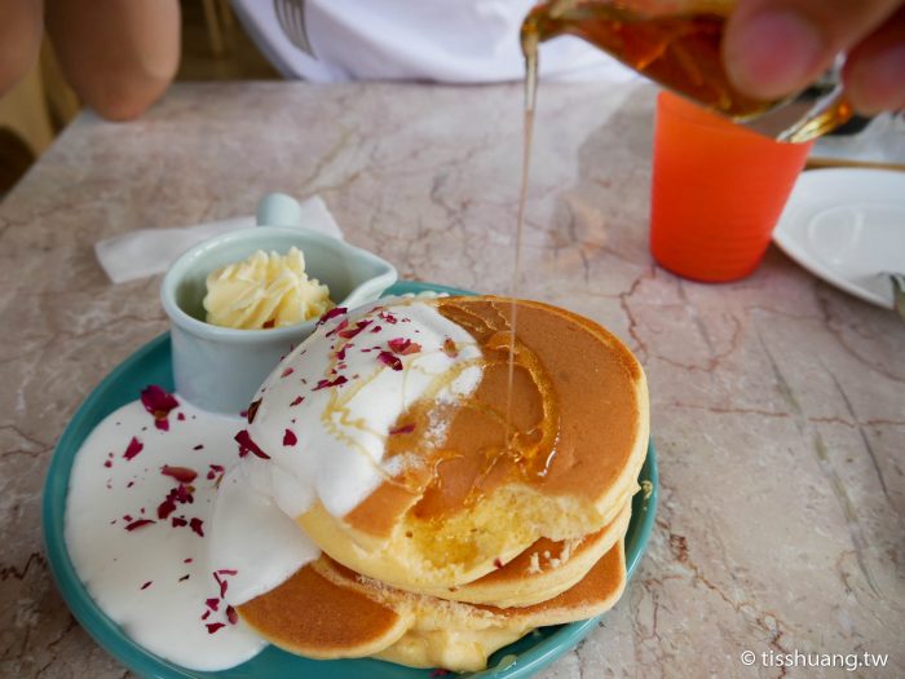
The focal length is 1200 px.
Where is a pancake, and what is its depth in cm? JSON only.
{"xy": [413, 617], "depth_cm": 35.8}
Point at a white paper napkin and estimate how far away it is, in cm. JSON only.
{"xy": [180, 239], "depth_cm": 57.6}
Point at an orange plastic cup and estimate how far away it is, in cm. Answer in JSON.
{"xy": [715, 192], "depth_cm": 51.7}
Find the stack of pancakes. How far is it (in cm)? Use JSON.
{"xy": [480, 503], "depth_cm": 35.6}
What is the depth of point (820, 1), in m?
0.287
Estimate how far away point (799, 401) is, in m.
0.482
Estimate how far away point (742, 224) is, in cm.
52.4
